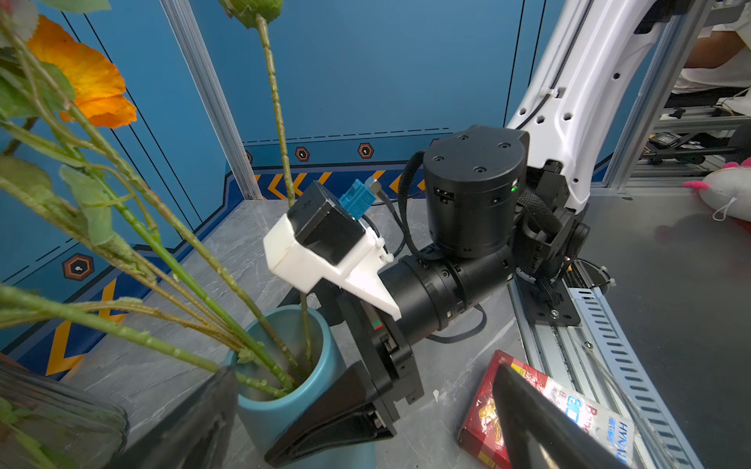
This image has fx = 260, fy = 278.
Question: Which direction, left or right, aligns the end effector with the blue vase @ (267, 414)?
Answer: left

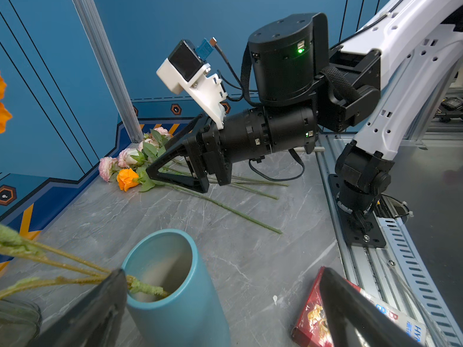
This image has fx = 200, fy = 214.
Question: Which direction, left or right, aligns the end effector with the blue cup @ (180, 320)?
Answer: left

